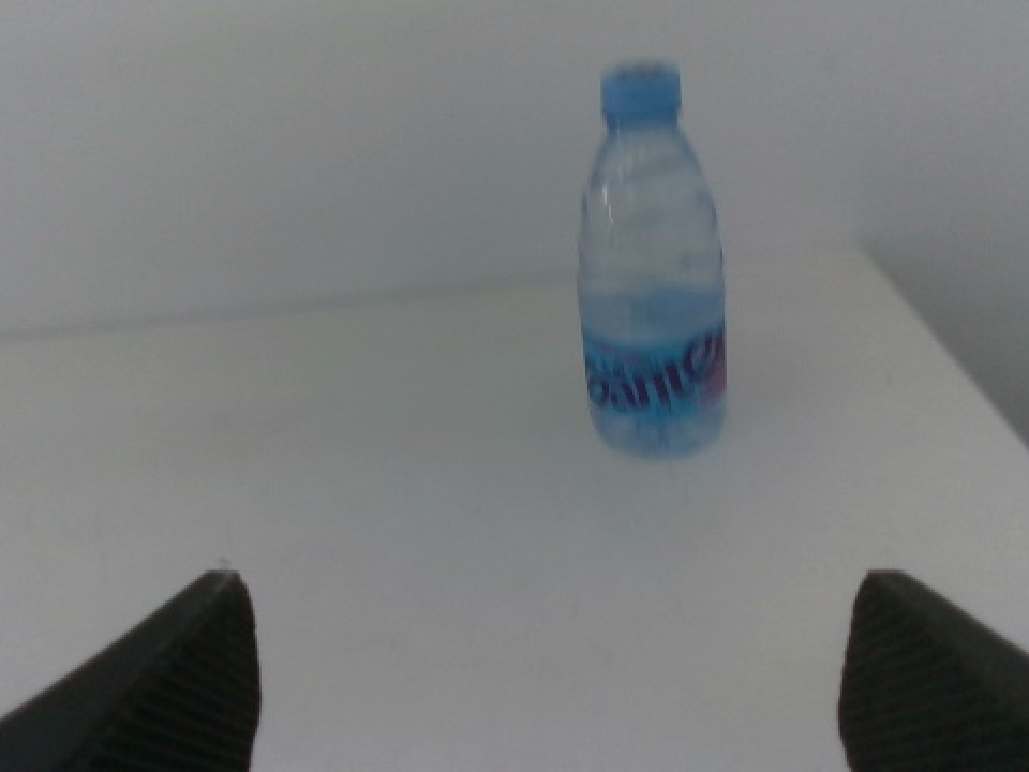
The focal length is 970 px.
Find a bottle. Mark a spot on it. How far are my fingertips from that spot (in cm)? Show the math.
Where the fingertips would meet: at (554, 643), depth ≈ 11.9 cm
Bottle: at (650, 279), depth ≈ 39.9 cm
Forward = object depth - fingertip depth = 39.9 - 11.9 = 28.0 cm
Right of the fingertips ≈ 5.5 cm
Down from the fingertips ≈ -7.5 cm
Distance = √(forward² + right² + down²) = √(28.0² + 5.5² + (-7.5)²) = 29.5 cm
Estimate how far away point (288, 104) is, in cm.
58.3
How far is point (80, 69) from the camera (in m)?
0.574
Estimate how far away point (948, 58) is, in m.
0.566
